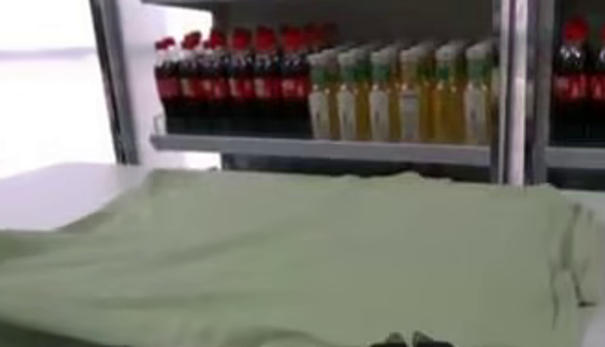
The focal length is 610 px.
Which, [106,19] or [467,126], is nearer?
[467,126]

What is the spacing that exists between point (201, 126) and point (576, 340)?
1.257 meters

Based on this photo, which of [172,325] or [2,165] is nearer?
[172,325]

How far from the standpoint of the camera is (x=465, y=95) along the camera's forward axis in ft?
3.792

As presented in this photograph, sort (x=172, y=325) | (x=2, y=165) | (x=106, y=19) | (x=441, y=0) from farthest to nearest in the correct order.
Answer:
(x=2, y=165), (x=106, y=19), (x=441, y=0), (x=172, y=325)

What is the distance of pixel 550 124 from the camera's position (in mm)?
1176

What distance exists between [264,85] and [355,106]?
22.9 cm

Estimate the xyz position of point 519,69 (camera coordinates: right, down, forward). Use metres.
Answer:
(0.425, -0.205, 1.150)

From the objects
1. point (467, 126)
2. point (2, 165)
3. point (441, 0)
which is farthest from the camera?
point (2, 165)

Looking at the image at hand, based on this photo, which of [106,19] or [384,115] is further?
[106,19]

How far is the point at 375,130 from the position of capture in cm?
132.8

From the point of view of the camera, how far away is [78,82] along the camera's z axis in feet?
8.069

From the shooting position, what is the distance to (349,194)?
685 mm

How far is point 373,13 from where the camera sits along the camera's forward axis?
1.580m

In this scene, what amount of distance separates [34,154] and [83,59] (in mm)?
503

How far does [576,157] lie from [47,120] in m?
2.110

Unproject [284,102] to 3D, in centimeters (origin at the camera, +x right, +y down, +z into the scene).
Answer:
(-3.5, -16.2, 142.6)

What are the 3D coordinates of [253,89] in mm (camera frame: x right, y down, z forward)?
(-107, -193, 1451)

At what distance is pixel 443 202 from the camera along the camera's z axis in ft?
2.074

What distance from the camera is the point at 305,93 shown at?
1405mm

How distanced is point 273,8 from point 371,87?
19.71 inches

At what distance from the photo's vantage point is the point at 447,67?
4.064 feet

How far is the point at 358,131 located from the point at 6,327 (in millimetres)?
969
